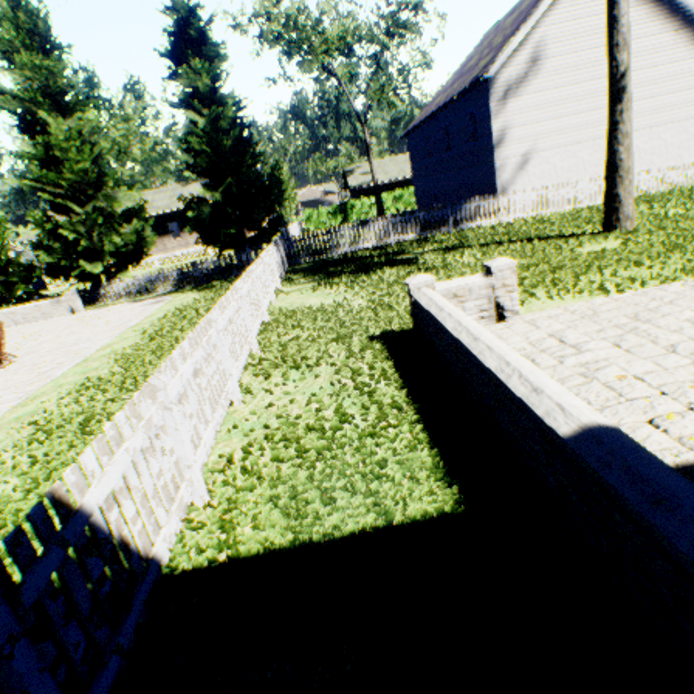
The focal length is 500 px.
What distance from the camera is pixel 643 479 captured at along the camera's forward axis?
252cm

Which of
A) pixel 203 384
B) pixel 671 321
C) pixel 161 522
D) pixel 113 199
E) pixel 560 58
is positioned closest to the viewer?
pixel 161 522

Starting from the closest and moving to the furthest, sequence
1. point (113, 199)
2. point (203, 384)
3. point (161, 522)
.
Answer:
point (161, 522) → point (203, 384) → point (113, 199)

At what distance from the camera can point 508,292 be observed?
8335mm

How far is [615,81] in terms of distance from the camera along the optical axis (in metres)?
13.6

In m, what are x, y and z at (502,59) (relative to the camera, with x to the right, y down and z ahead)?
(6.43, -11.72, 21.79)

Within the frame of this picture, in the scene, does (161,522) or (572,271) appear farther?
(572,271)

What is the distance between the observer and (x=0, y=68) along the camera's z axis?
2245 centimetres

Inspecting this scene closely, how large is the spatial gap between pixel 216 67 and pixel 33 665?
87.3 ft

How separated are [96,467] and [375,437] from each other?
2946mm

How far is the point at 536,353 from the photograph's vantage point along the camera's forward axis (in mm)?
6781

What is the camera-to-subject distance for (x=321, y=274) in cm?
1869

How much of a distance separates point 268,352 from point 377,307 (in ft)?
9.76

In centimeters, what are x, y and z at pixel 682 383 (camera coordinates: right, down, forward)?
(351, 41, 516)

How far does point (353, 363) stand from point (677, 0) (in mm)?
24414

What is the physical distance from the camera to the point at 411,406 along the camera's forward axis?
236 inches

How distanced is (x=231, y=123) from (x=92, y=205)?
24.8 feet

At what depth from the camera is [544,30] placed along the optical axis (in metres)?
22.1

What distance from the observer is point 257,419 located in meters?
6.60

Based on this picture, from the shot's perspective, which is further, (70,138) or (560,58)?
(70,138)

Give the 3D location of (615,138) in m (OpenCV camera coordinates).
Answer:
(7.20, -5.50, 13.92)

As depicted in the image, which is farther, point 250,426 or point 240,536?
point 250,426

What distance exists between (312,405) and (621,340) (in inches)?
167
